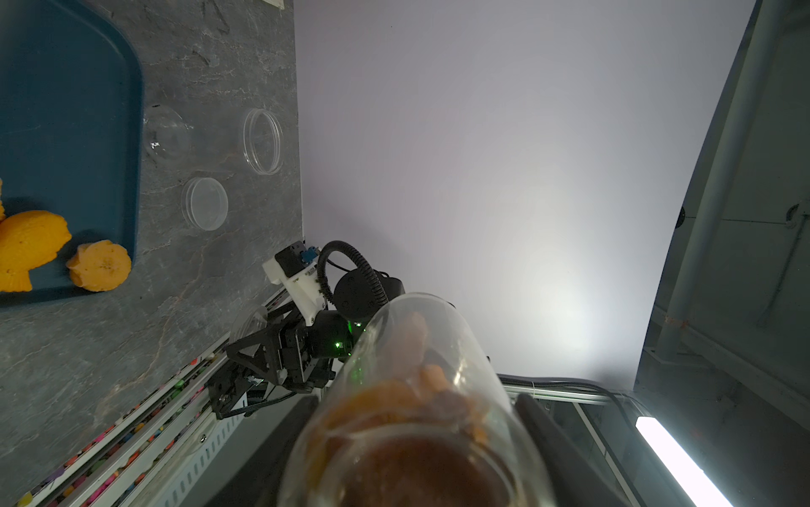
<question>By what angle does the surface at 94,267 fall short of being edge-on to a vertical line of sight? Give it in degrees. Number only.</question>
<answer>86</answer>
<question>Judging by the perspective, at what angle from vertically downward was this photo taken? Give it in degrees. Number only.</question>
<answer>86</answer>
